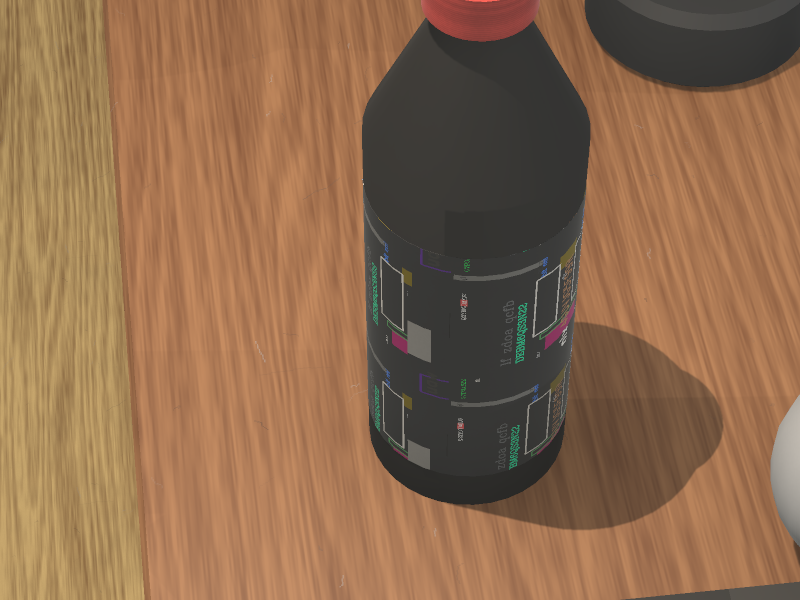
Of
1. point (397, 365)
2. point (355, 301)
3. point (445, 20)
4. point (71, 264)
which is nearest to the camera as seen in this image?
point (445, 20)

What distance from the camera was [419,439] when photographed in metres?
0.638

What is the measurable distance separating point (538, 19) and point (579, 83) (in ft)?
0.121

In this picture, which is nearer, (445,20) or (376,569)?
(445,20)

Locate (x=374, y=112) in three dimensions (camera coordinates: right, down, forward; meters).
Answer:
(-0.007, -0.050, 0.569)

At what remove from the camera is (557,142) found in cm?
55.8

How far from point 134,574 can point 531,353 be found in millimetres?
1148

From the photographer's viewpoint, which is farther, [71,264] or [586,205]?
[71,264]

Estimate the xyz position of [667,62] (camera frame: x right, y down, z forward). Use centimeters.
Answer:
(9.5, -8.5, 76.4)

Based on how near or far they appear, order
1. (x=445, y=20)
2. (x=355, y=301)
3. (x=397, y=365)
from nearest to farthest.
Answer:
(x=445, y=20), (x=397, y=365), (x=355, y=301)

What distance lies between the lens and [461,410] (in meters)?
0.621

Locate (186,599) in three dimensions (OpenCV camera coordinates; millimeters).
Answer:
(-63, 89, 635)

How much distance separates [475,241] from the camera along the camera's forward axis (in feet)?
1.854

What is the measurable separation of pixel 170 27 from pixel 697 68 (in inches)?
7.67

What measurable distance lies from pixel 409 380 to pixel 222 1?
0.241 metres

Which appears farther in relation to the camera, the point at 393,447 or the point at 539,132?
the point at 393,447

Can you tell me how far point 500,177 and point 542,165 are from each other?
0.012 meters

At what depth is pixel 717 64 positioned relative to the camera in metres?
0.761

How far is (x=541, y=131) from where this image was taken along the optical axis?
0.553 m

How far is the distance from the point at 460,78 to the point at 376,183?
0.144ft

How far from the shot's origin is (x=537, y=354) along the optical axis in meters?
0.611

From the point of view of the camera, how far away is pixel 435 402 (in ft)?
2.036

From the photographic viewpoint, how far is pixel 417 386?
61.9cm
